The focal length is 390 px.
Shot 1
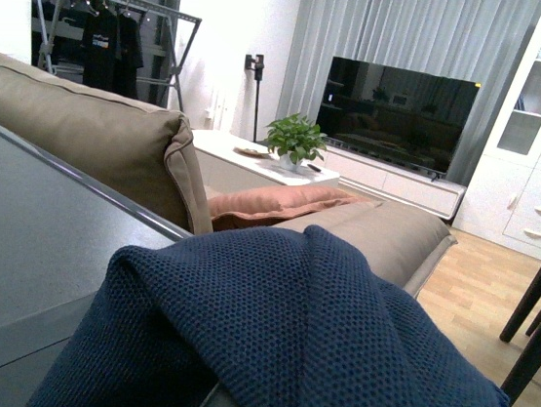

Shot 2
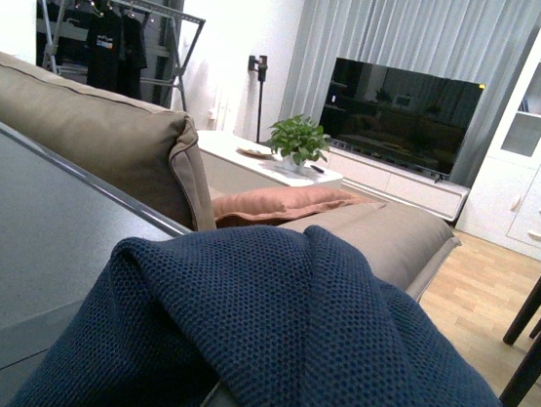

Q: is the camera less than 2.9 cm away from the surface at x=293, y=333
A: No.
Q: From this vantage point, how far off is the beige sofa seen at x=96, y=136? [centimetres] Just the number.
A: 66.4
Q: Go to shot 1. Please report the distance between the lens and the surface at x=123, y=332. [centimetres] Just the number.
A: 7.4
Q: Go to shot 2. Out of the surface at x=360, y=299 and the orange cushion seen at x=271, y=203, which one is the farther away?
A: orange cushion seen at x=271, y=203
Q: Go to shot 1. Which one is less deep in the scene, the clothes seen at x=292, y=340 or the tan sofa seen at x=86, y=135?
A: clothes
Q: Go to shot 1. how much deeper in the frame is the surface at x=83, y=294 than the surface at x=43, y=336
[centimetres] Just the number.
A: 3.5
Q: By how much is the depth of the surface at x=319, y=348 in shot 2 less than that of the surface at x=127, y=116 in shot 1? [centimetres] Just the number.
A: 59.4
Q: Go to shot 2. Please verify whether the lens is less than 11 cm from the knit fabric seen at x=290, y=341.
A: Yes.
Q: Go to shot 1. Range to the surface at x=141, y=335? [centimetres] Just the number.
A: 7.4
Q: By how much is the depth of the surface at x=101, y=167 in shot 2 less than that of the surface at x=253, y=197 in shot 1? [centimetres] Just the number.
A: 50.5
